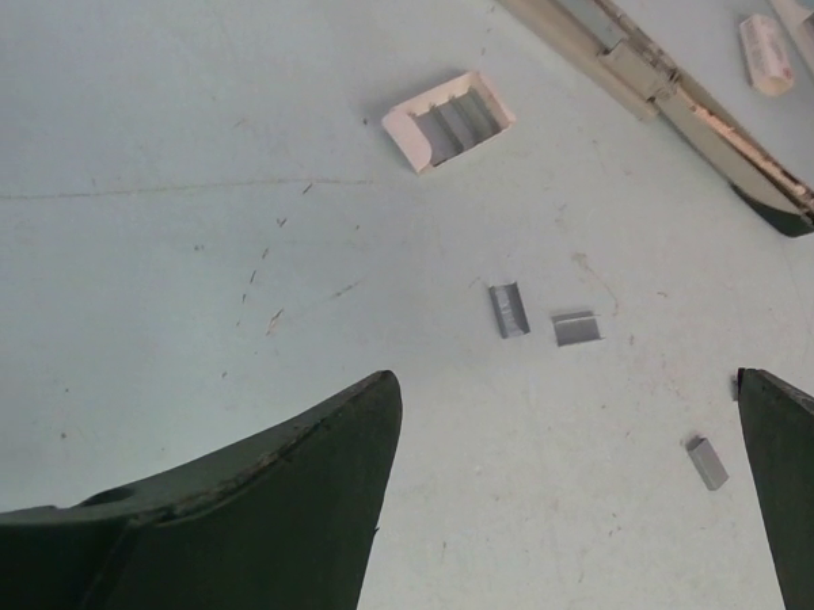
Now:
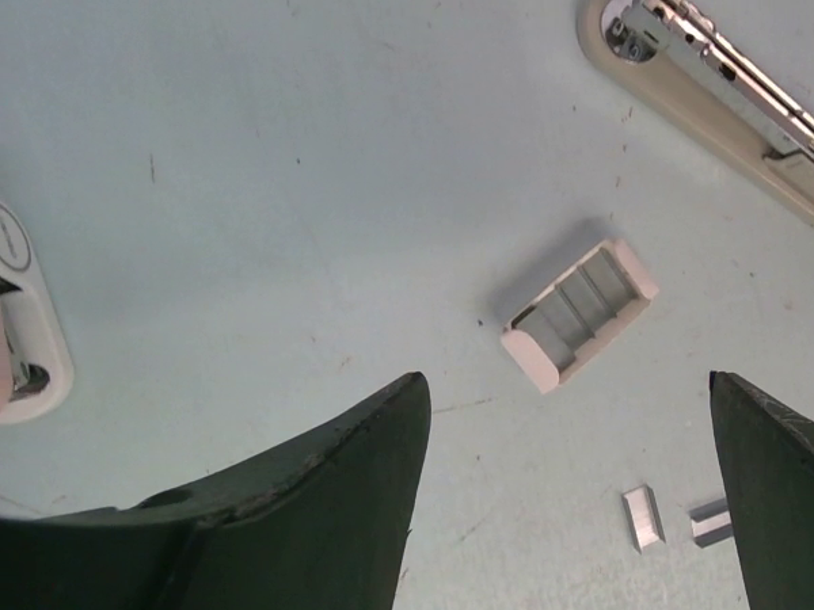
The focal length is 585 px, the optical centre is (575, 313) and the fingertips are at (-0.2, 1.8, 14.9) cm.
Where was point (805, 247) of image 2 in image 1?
[637, 133]
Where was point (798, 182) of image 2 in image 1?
[624, 74]
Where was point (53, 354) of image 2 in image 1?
out of view
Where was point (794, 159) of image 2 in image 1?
[618, 49]
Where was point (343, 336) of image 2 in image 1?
[242, 103]
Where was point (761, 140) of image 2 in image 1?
[593, 38]
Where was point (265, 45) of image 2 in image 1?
out of view
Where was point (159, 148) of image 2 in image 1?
out of view
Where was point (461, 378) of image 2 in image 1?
[346, 160]
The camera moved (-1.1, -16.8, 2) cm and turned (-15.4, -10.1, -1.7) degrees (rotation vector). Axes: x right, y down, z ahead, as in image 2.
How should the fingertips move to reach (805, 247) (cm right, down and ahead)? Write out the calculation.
In image 1: (637, 133)
Lens distortion: small
Without the rotation = (637, 133) rotated by (15.4, 10.1, 1.7) degrees = (770, -68)
Disparity in y = -68 - 247 = -315 px
Pixels from centre = -68 - 313 = -381 px
Depth = (focal length * move down - pixels from centre * move ahead) / disparity = (585 * (-16.8) - (-381) * 2) / (-315) = (-9828 - (-762)) / (-315) = -9066 / (-315) = 28.8 cm
Right of the camera = (x - centre x) * depth / focal length = (805 - 575) * 28.8 / 585 = 11.3 cm
Down from the camera = (y - centre y) * depth / focal length = (247 - 313) * 28.8 / 585 = -3.2 cm
Offset = (right, down, depth) - fingertips = (11.3, -3.2, 28.8) - (-0.2, 1.8, 14.9) = (11.5, -5.0, 13.9) cm
Between the fingers? no
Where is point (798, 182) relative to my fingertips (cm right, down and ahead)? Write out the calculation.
In image 1: (624, 74)
Lens distortion: small
Without the rotation = (624, 74) rotated by (15.4, 10.1, 1.7) degrees = (761, -148)
Disparity in y = -148 - 182 = -330 px
Pixels from centre = -148 - 313 = -461 px
Depth = (focal length * move down - pixels from centre * move ahead) / disparity = (585 * (-16.8) - (-461) * 2) / (-330) = (-9828 - (-922)) / (-330) = -8906 / (-330) = 27.0 cm
Right of the camera = (x - centre x) * depth / focal length = (798 - 575) * 27.0 / 585 = 10.3 cm
Down from the camera = (y - centre y) * depth / focal length = (182 - 313) * 27.0 / 585 = -6.0 cm
Offset = (right, down, depth) - fingertips = (10.3, -6.0, 27.0) - (-0.2, 1.8, 14.9) = (10.5, -7.8, 12.1) cm
Between the fingers? no
